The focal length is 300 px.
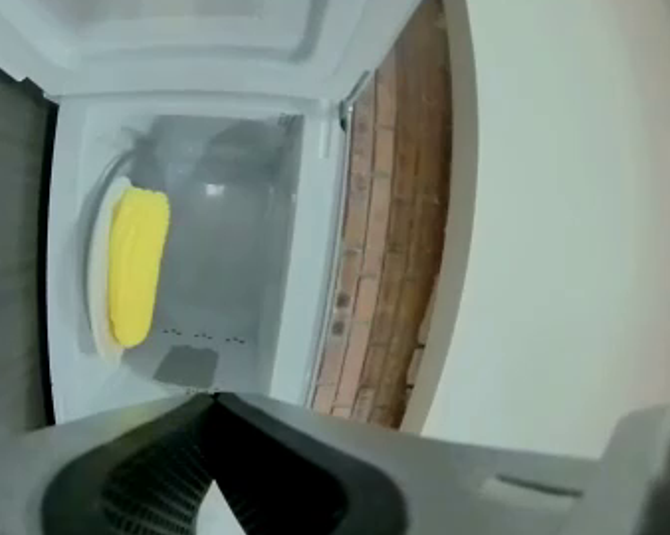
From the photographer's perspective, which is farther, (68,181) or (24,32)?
(68,181)

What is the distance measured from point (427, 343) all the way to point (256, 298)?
0.49 m

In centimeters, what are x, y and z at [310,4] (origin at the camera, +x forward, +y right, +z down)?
(11.6, -0.1, -12.2)

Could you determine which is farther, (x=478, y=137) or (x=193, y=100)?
(x=478, y=137)

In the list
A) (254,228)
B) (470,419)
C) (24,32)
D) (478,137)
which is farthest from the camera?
(470,419)

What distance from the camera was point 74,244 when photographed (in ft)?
0.57

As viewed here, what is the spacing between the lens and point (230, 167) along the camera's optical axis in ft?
1.36

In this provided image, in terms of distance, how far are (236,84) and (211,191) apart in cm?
28.6

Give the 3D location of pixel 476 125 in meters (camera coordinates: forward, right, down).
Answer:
(0.660, 0.333, -0.304)

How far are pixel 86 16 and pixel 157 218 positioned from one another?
0.17m

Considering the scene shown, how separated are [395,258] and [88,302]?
681mm

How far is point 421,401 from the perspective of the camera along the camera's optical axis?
2.503ft

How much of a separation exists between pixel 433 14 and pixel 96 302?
1.04 metres

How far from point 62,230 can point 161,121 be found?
182mm

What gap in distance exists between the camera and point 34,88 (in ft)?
0.43

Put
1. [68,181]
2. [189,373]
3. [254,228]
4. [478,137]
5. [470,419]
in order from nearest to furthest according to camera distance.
[68,181]
[189,373]
[254,228]
[478,137]
[470,419]

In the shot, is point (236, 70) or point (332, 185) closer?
point (236, 70)

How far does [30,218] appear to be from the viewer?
6.16 inches

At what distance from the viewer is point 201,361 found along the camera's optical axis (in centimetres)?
35.3

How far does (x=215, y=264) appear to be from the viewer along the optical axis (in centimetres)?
44.5

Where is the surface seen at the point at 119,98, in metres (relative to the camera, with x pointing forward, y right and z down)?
(0.167, -0.153, -0.134)

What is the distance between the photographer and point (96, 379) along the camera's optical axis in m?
0.22

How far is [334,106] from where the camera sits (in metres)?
0.21
